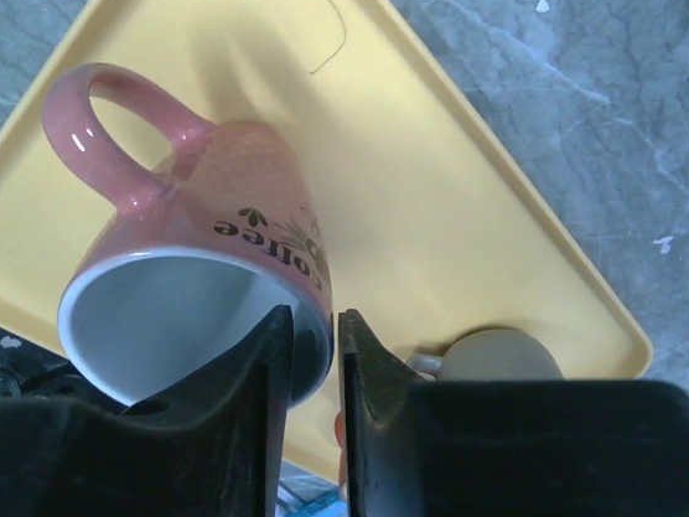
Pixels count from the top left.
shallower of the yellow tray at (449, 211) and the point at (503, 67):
the point at (503, 67)
